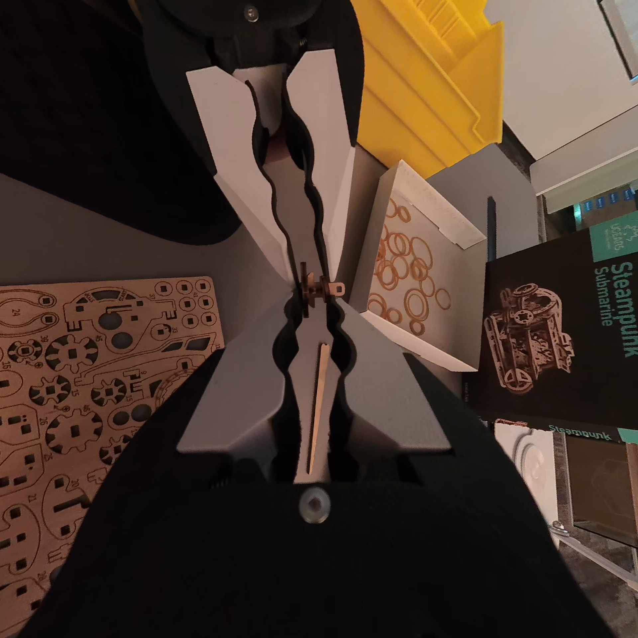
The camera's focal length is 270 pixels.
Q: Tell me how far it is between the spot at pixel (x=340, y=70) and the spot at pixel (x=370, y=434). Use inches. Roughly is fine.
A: Roughly 6 inches in a straight line.
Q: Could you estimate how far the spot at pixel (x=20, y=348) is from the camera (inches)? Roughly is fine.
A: Looks like 6 inches.
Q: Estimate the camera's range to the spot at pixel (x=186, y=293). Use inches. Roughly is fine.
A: I'd say 7 inches.
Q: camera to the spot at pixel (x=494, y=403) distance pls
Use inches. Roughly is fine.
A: 12 inches or so.
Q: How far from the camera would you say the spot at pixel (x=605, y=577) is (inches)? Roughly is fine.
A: Looks like 80 inches.
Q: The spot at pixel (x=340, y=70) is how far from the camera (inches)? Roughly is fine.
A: Looks like 5 inches.
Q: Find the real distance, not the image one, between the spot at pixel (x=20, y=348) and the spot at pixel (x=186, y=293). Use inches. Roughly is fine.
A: Estimated: 3 inches.
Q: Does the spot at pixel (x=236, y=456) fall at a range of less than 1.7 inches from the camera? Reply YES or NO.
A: NO
